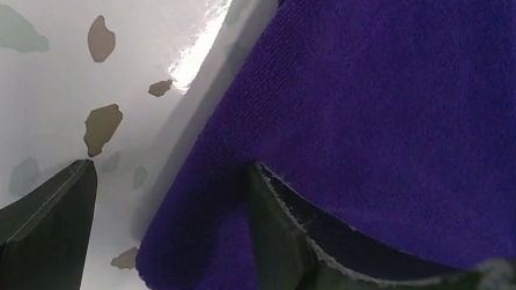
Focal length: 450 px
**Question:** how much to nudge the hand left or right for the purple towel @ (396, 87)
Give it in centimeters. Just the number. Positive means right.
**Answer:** 8.7

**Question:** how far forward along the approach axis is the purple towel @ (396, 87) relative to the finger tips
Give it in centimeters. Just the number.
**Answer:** 3.7

